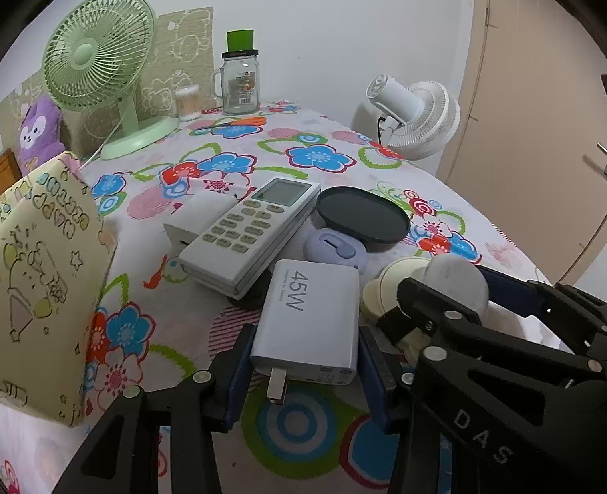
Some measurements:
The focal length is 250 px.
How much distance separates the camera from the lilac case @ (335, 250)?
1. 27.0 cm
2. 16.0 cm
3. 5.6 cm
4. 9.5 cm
2

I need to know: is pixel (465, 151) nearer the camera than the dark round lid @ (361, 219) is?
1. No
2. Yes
1

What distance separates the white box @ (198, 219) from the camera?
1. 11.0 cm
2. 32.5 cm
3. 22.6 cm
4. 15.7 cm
4

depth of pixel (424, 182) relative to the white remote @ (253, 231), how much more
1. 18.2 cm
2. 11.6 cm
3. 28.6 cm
2

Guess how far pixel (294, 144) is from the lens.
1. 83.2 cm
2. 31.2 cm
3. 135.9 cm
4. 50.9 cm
2

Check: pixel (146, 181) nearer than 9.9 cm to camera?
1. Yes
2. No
2

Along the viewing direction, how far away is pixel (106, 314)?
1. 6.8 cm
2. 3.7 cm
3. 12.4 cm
3

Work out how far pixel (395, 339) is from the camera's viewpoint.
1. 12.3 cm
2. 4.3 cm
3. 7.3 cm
1

